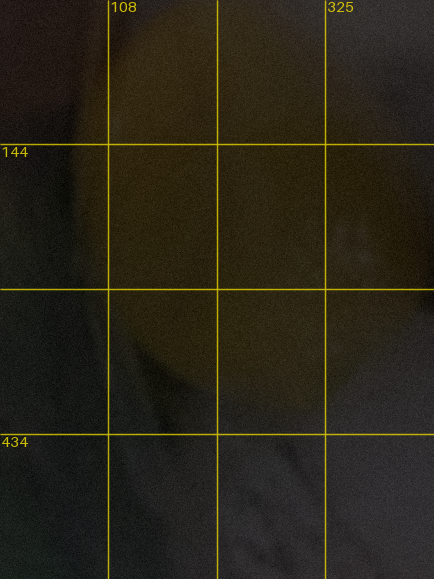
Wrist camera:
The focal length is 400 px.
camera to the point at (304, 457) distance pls ~12.4 centimeters.
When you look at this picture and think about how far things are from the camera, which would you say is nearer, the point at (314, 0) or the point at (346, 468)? The point at (314, 0).
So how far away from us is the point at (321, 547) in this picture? ~13.0 centimeters.
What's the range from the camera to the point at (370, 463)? ~11.5 centimeters.
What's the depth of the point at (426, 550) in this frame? ~11.3 centimeters.
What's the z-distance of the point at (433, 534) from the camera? ~11.1 centimeters.
